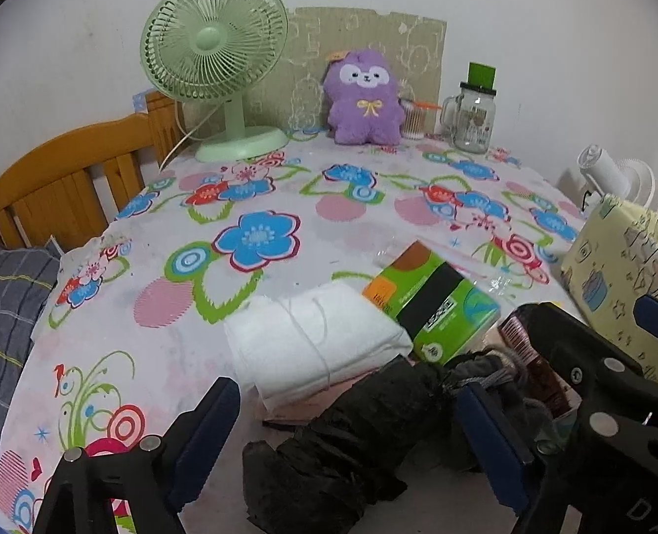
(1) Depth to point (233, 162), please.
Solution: ~0.457 metres
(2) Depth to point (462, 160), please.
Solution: ~0.479 metres
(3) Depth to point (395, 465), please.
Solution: ~0.112 metres
